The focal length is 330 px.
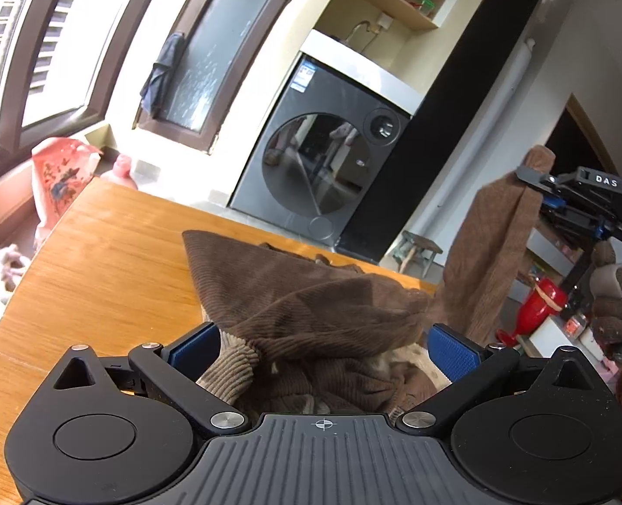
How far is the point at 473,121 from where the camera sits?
5.728ft

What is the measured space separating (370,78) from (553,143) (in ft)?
6.135

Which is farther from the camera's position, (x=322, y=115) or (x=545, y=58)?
(x=545, y=58)

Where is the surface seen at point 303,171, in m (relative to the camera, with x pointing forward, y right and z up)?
(1.542, -0.036, 0.389)

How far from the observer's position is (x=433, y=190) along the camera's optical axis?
6.457 ft

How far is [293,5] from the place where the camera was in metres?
1.161

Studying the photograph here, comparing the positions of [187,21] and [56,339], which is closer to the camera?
[56,339]

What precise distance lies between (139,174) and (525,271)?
3.461 meters

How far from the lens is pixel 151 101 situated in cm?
125.6

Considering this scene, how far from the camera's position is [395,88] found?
1412 mm

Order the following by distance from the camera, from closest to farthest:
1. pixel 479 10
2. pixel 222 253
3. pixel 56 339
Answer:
pixel 56 339 < pixel 222 253 < pixel 479 10

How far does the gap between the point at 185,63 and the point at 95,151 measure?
78.4cm

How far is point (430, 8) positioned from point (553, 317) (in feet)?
6.661

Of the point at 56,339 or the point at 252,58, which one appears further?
the point at 252,58

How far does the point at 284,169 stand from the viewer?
1521 mm

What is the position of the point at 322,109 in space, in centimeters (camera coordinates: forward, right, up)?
(138.9, 4.9, 65.2)

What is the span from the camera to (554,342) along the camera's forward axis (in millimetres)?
1408

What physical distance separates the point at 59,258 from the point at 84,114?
1.382 m

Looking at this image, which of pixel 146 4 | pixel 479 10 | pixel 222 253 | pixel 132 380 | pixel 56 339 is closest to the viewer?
pixel 132 380

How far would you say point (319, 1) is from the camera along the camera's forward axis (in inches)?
45.65

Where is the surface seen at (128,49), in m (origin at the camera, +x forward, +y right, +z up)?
(1.134, -0.870, 0.949)

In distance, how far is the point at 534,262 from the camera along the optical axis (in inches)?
112.77

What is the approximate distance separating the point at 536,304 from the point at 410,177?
3.691ft
